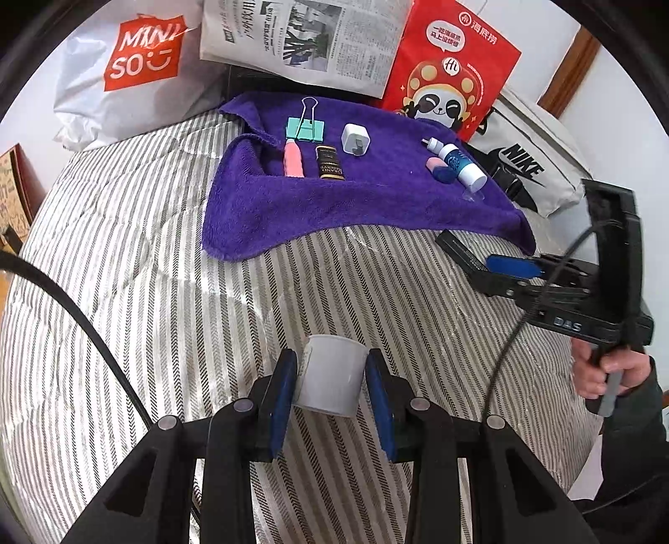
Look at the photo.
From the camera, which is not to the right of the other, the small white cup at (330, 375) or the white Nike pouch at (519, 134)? The small white cup
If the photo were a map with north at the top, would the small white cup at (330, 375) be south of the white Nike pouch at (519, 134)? Yes
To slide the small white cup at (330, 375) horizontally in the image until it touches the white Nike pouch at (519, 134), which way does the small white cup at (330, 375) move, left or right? Right
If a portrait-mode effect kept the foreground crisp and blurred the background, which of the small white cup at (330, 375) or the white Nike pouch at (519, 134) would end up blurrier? The white Nike pouch
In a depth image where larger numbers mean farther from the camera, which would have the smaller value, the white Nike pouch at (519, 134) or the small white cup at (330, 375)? The small white cup
